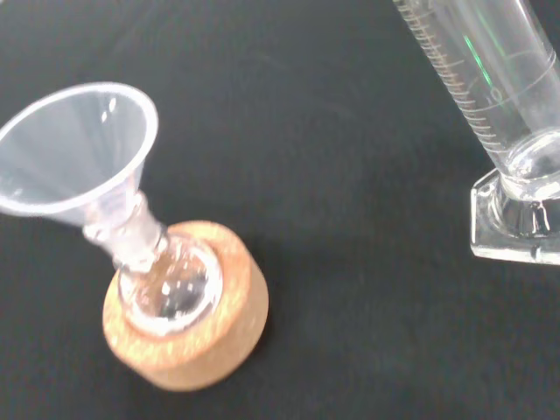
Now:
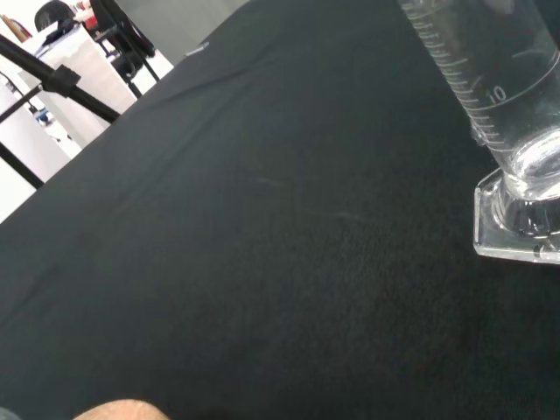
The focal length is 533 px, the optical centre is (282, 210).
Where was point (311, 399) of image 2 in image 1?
[319, 243]
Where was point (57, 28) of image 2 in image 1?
out of view
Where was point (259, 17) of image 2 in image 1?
out of view
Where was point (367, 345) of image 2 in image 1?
[357, 215]
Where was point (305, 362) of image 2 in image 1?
[314, 219]
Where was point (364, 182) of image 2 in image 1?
[359, 90]
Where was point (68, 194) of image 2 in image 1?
[52, 18]
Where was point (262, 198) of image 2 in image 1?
[271, 81]
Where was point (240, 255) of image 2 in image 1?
[255, 129]
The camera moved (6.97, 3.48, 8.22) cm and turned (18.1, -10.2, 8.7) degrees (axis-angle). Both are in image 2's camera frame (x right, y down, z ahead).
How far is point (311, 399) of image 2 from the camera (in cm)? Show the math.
Same point in image 1: (319, 243)
Lens distortion: small
Corrected for the turn = (319, 243) rotated by (-18.1, 10.2, -8.7) degrees = (442, 411)
Shift in x = 442 - 311 = 131 px
Pixels from centre = 442 - 282 = 160 px
Depth = (focal length · move right - pixels from centre · move ahead) / shift = (533 · 6.97 - 160 · 8.22) / 131 = (3715.01 - 1315.2) / 131 = 2399.81 / 131 = 18.3 cm
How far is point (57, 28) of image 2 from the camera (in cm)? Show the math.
Same point in image 1: out of view, so can't triangulate
Estimated depth ≈ 240.2 cm
